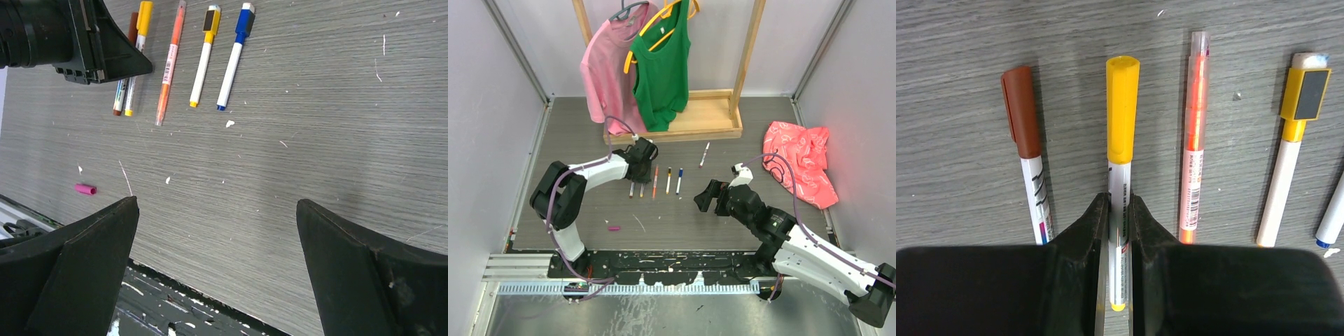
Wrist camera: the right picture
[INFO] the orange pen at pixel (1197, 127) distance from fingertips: 5.7 centimeters.
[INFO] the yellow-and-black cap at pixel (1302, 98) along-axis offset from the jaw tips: 2.3 centimeters.
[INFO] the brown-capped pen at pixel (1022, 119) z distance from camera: 12.5 centimeters.
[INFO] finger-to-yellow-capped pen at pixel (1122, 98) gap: 6.4 centimeters.
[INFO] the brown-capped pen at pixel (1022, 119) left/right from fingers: Left by 4.3 centimeters.
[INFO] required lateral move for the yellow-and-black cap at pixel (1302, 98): Right.
